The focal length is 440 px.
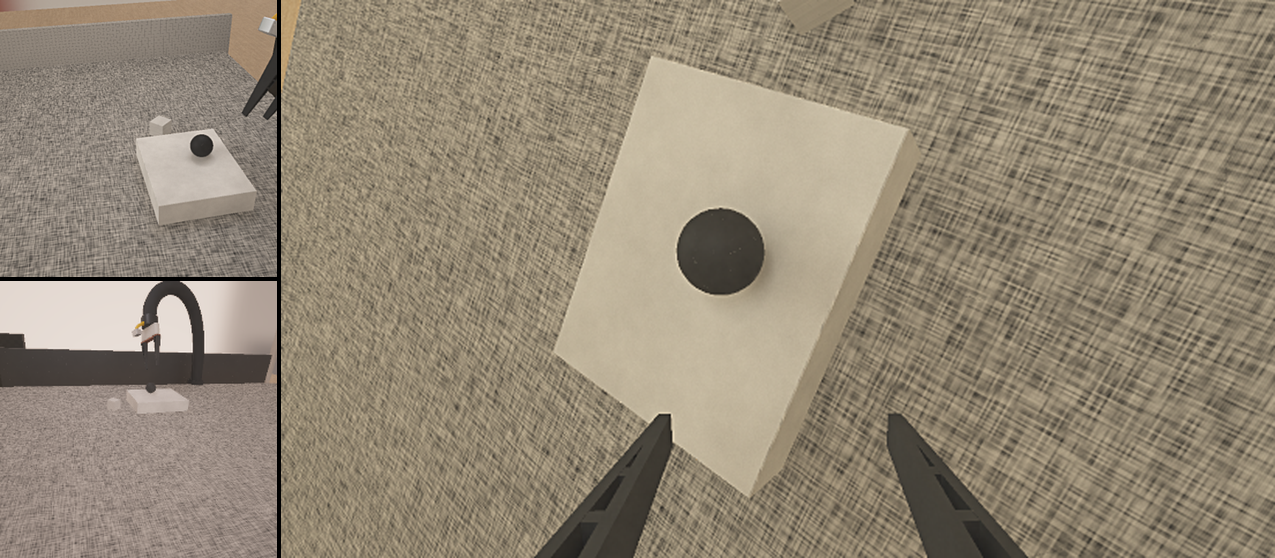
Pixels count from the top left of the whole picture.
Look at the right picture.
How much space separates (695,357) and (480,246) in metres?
0.282

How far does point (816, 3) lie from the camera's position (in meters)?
0.249

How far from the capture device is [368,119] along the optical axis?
492mm

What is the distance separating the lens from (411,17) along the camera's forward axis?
458 millimetres

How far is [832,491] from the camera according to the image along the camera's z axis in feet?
0.849

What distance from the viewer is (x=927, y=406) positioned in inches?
9.34

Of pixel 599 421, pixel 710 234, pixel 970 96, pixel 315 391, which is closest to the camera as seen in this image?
pixel 710 234

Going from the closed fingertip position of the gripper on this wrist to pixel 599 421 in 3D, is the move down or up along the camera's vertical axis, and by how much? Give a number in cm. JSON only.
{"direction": "down", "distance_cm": 6.4}

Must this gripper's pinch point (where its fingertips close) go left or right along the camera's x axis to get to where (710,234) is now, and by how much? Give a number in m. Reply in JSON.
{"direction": "left", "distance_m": 0.031}

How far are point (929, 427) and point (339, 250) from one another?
0.663 metres

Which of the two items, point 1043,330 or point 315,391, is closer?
point 1043,330

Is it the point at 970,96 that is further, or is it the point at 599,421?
the point at 599,421

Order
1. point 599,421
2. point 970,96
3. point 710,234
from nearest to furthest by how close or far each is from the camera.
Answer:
point 710,234 → point 970,96 → point 599,421

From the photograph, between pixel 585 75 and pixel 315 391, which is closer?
pixel 585 75

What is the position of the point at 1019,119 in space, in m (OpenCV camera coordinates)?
(0.121, -0.080, 0.221)

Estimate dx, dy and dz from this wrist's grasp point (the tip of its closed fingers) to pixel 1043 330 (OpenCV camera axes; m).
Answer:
(0.129, -0.020, 0.085)

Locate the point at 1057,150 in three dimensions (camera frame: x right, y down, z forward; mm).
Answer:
(135, -63, 214)

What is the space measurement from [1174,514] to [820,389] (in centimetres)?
16.7

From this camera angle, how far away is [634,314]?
0.268 m

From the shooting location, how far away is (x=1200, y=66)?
19.2cm

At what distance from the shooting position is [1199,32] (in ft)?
0.632

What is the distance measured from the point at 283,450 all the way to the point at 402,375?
0.300m

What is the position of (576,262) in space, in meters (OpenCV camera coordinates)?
(-0.159, -0.013, 0.351)

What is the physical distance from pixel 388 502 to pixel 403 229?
28.4 centimetres

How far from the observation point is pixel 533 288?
37.2cm

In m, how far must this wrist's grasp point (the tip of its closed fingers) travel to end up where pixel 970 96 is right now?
0.199

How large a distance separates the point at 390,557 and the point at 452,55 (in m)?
0.512
